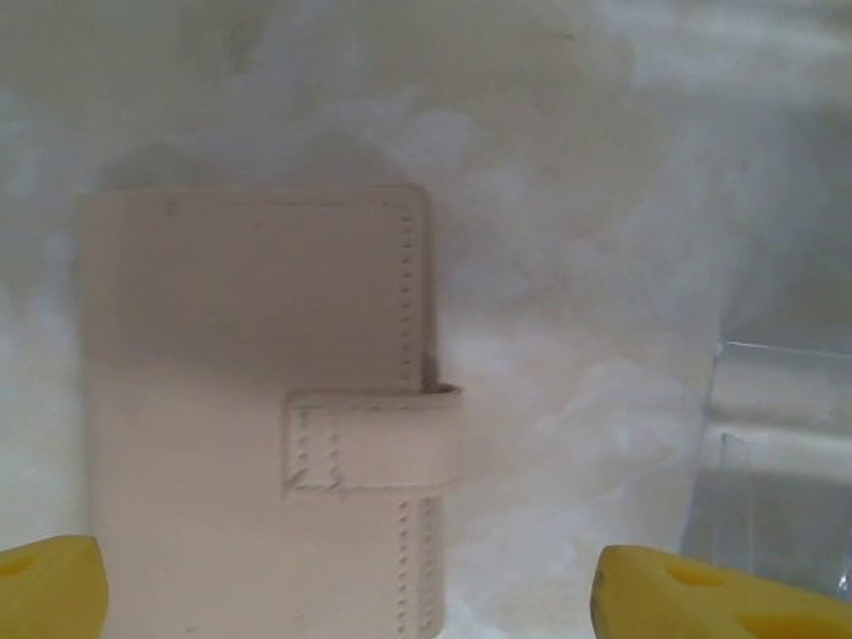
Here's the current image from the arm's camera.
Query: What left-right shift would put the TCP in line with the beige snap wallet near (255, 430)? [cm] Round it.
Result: Left 2 cm
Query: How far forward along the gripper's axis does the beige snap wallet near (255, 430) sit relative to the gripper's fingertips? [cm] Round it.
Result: 4 cm
